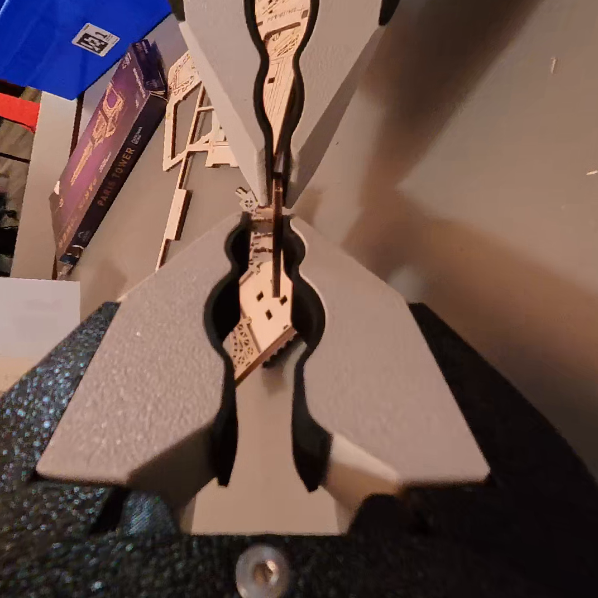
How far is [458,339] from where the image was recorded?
9.1 centimetres

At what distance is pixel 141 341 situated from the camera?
8.5 centimetres

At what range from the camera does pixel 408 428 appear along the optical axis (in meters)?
0.074

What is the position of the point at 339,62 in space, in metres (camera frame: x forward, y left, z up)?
(0.132, -0.012, 0.072)

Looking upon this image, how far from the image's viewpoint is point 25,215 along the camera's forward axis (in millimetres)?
546

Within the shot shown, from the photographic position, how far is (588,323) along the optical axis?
5.14 inches

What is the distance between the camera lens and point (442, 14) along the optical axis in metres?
0.176

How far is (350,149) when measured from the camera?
0.198 meters

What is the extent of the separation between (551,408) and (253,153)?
0.380ft

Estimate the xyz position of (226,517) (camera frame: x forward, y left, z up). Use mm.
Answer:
(215, 35, -100)

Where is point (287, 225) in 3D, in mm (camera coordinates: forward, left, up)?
(131, 4, 22)

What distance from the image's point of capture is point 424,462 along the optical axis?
69 mm

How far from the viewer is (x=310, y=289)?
0.102m
